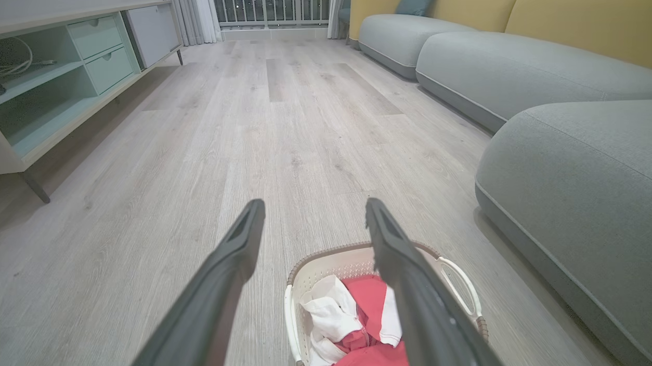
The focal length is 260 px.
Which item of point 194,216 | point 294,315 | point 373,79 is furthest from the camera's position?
point 373,79

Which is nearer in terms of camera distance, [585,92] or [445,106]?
[585,92]

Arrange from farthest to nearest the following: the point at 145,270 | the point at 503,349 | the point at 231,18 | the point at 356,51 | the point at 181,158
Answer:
the point at 231,18
the point at 356,51
the point at 181,158
the point at 145,270
the point at 503,349

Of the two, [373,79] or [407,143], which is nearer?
[407,143]

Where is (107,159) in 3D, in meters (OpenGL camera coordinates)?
(-0.919, 0.100, -1.023)

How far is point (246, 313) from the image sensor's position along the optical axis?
1.798 ft

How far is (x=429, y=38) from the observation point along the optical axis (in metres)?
1.622

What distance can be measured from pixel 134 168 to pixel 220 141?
0.349 m

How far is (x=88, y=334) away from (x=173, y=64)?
2533 millimetres

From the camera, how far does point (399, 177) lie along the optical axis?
0.948 m

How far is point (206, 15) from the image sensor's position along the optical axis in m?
3.130

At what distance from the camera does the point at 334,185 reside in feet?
2.962

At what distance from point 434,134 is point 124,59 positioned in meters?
1.650

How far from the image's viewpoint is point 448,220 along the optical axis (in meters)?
0.774

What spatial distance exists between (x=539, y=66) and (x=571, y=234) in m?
0.805

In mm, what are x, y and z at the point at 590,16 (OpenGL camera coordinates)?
(1361, 852, -1189)

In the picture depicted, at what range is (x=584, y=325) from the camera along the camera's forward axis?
0.521 m

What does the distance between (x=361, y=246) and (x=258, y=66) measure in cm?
226.8

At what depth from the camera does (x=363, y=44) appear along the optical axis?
268.0 centimetres

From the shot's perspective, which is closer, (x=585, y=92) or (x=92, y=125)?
(x=585, y=92)

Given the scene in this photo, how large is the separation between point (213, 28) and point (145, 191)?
3.324 metres

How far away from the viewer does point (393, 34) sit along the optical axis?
1982mm

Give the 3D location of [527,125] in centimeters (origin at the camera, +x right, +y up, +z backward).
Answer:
(46.0, 13.0, -56.6)
